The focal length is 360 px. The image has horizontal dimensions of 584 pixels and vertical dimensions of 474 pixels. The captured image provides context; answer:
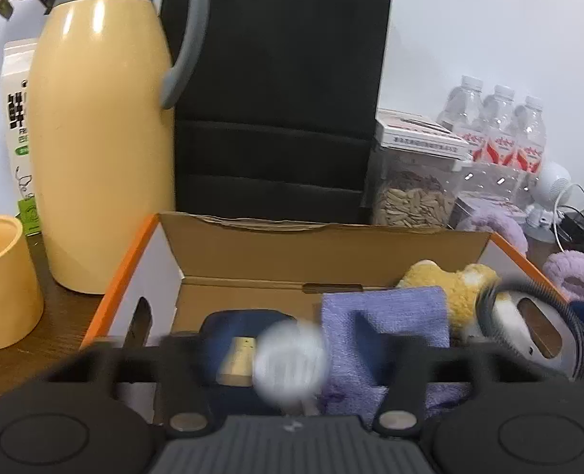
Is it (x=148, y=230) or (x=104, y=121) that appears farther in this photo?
(x=148, y=230)

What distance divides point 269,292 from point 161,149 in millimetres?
156

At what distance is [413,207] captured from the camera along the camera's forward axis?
1.336 ft

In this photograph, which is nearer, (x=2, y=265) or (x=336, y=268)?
(x=2, y=265)

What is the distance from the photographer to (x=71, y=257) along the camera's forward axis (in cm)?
26.3

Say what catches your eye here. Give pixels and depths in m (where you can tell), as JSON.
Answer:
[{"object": "white round puck", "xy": [289, 366]}, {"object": "purple cloth", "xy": [385, 316], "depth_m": 0.256}, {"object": "open cardboard box", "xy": [335, 244], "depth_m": 0.311}]

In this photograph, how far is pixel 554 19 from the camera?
39.3cm

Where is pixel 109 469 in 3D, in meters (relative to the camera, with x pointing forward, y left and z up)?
(0.043, 0.029, -0.038)

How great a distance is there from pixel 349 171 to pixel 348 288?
0.140 metres

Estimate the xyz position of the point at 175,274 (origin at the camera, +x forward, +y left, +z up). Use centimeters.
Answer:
(29.6, 10.1, -3.3)

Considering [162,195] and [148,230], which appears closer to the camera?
[148,230]

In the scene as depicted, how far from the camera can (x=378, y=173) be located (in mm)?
409

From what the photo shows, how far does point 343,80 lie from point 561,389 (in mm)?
357

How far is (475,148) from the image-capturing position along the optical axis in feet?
1.483

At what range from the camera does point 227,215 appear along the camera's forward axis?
419 millimetres

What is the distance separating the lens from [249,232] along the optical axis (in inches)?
11.74

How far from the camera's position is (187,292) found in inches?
11.95

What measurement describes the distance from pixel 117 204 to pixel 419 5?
1.513 feet
